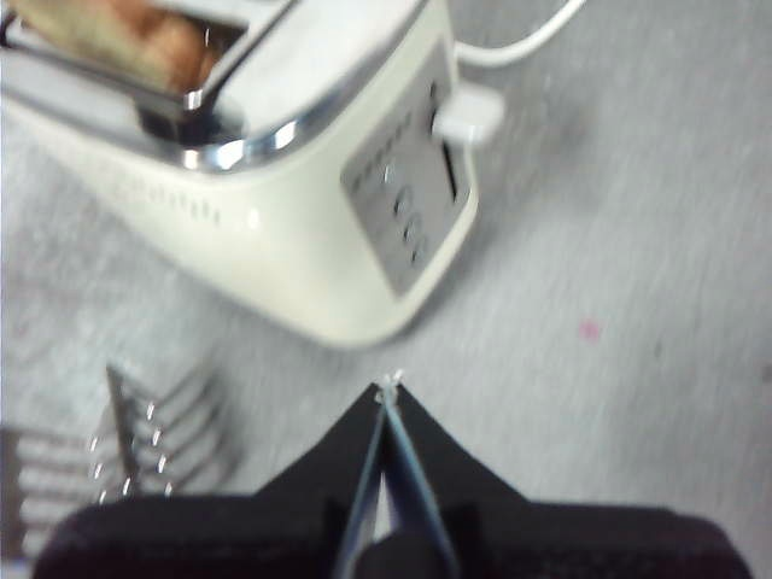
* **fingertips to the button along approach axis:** 14.5 centimetres
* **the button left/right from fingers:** 0.5 centimetres right
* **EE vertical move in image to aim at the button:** up
